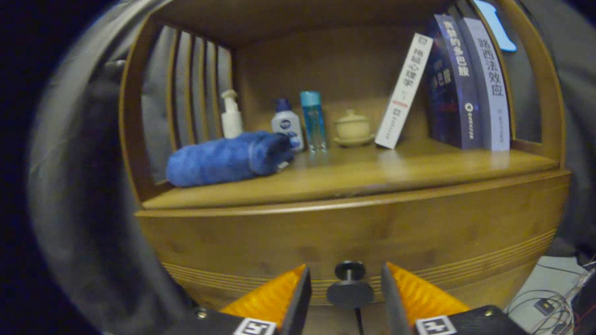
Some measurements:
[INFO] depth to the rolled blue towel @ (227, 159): 258 millimeters
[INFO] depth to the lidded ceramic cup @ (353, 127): 386 millimeters
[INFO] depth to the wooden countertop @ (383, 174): 190 millimeters
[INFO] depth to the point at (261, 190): 207 millimeters
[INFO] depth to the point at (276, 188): 207 millimeters
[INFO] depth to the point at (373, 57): 434 millimeters
